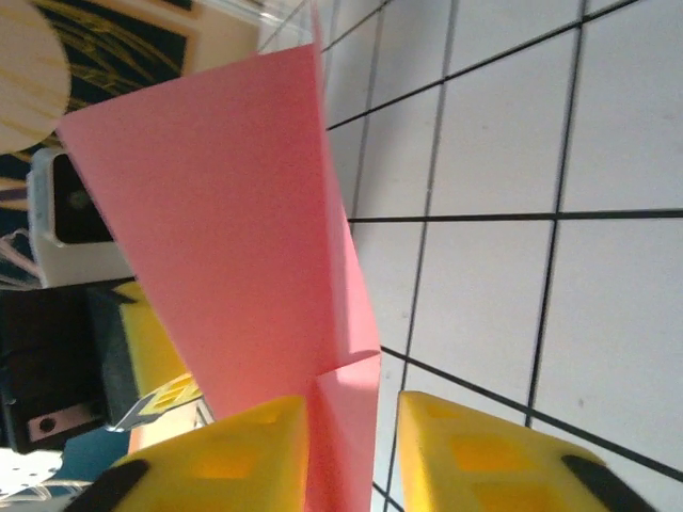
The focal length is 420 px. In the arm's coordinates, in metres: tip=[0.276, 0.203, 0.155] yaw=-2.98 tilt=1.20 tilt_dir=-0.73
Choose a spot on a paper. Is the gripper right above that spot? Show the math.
Paper: at (205, 168)
Spot straight below the gripper: (664, 408)
Error right in the picture ~ -0.015 m
Error up in the picture ~ 0.061 m
Picture right, in the arm's axes = (cos(yaw), sin(yaw)) = (cos(-2.98), sin(-2.98)) = (-0.987, -0.161)
Picture up, in the arm's axes = (-sin(yaw), cos(yaw)) = (0.161, -0.987)
Move = error right * picture right + error up * picture up = -0.015 * (-0.987, -0.161) + 0.061 * (0.161, -0.987) = (0.025, -0.058) m
Goal = tip + move = (0.276, 0.203) + (0.025, -0.058) = (0.301, 0.145) m
Distance to move = sqrt(0.025**2 + (-0.058)**2) = 0.063 m
Lined up (within 0.02 m)? 0.063 >= 0.02, so no
